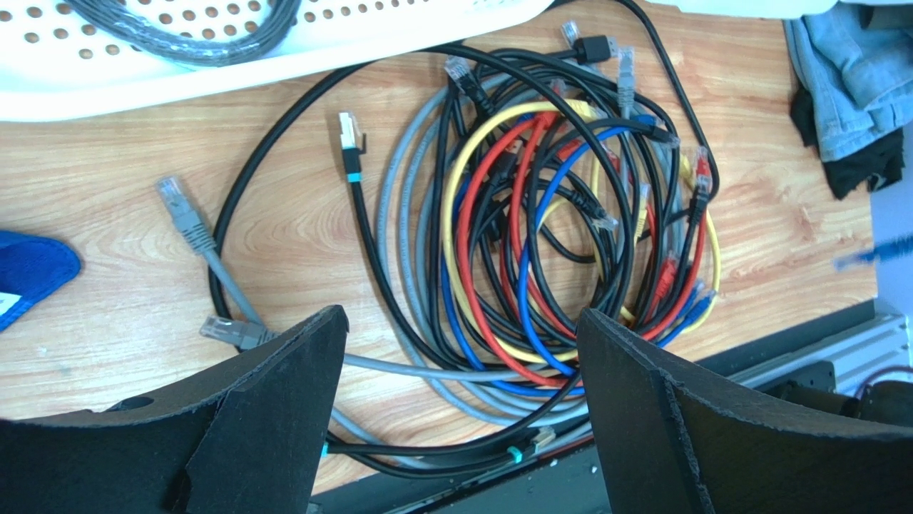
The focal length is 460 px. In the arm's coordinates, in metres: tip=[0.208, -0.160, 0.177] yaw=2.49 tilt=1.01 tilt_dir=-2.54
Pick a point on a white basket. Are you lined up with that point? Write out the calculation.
White basket: at (74, 73)
Where the gripper would land, going straight down: (346, 303)
Offset right in the picture ≈ -0.143 m
Offset up in the picture ≈ 0.117 m
Picture right, in the arm's axes = (cos(yaw), sin(yaw)) = (cos(2.49), sin(2.49)) = (-0.795, 0.606)
Picture up, in the arm's axes = (-sin(yaw), cos(yaw)) = (-0.606, -0.795)
Move = offset right * picture right + offset up * picture up = -0.143 * (-0.795, 0.606) + 0.117 * (-0.606, -0.795) = (0.043, -0.180) m
Goal = tip + move = (0.208, -0.160) + (0.043, -0.180) = (0.251, -0.340) m
Length of the move = sqrt(0.043^2 + (-0.180)^2) = 0.185 m
Lined up (within 0.02 m)? 0.185 >= 0.02, so no
